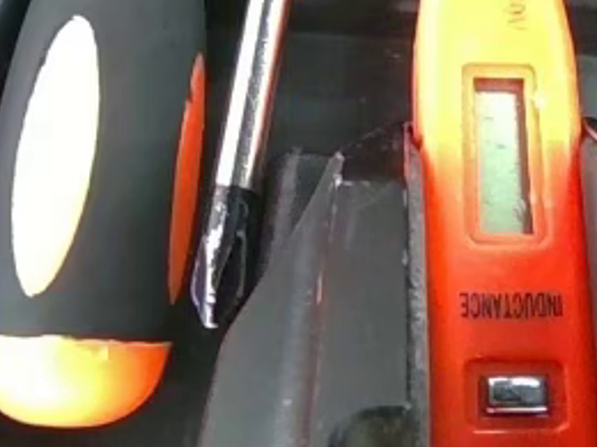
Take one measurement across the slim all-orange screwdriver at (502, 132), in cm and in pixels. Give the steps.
Actual size: about 1.6 cm
Endpoints: (416, 135), (582, 130)
Size in pixels = sqrt((582 - 416)^2 + (135 - 130)^2) = 166 px
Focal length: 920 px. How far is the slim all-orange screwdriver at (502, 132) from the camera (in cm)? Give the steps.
Depth = focal length * actual size / size in pixels = 920 * 1.6 / 166 = 8.9 cm
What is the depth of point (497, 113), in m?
0.09
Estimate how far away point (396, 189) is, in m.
0.08
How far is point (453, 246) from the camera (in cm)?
8.5
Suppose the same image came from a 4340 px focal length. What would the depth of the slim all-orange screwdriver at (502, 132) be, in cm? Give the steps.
Depth = focal length * actual size / size in pixels = 4340 * 1.6 / 166 = 41.8 cm
